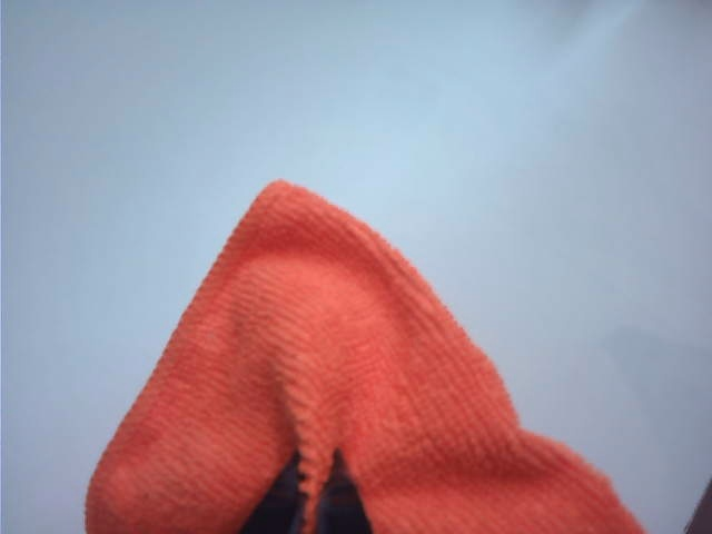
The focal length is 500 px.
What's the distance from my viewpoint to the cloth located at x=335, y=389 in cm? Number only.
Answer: 11
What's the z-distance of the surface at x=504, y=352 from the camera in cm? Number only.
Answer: 28
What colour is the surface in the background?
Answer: Pale bluish grey
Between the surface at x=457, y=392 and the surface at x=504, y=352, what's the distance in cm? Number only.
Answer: 17
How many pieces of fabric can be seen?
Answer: There is one piece of fabric.
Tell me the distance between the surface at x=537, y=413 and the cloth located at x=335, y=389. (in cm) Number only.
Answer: 18
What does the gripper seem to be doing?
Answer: Picking up or holding a cloth
